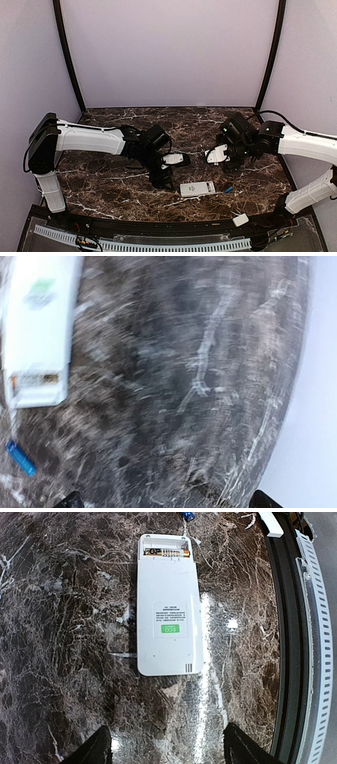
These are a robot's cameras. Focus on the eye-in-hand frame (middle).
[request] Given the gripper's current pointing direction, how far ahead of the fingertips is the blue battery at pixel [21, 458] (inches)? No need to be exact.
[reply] 2 inches
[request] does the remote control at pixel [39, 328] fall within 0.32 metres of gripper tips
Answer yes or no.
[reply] Yes
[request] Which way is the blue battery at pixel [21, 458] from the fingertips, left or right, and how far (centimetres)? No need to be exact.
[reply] 14 centimetres to the left
